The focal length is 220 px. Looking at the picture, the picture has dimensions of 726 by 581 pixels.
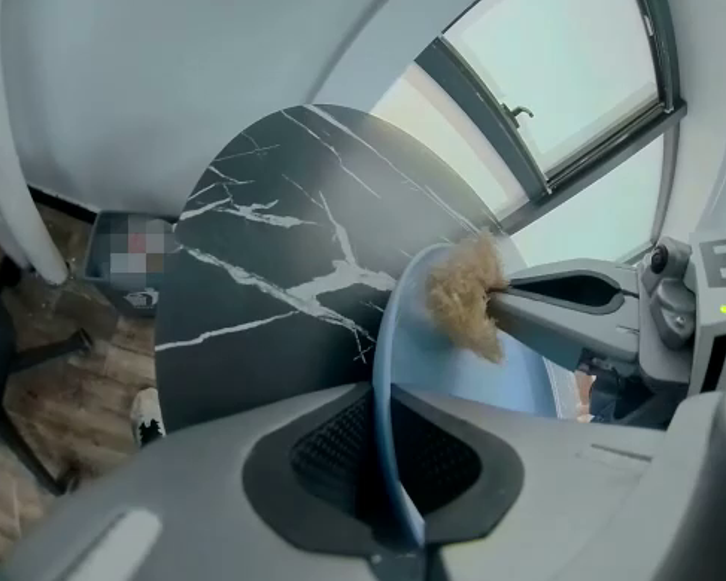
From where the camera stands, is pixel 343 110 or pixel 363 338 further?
pixel 343 110

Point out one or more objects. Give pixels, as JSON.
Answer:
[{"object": "window", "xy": [571, 93]}]

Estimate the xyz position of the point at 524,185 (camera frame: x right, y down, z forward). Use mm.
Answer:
(716, -465, 800)

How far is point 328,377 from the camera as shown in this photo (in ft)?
0.355

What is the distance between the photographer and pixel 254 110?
0.320 metres

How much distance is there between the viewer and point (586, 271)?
117 millimetres

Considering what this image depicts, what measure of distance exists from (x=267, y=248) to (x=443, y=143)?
856mm

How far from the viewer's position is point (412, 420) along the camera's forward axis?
0.288ft

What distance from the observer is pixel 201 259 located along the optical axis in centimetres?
9.3

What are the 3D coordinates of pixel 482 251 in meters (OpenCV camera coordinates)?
(0.077, -0.025, 0.133)

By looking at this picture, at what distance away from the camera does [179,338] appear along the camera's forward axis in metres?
0.076

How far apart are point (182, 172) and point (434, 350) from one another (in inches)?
24.19

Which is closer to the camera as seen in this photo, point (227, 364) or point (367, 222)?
point (227, 364)

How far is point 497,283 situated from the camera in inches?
5.39

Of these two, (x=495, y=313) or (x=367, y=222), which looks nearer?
(x=495, y=313)

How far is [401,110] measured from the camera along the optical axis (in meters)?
0.602

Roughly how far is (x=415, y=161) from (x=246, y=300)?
1.191 feet

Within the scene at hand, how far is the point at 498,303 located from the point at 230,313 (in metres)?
0.154
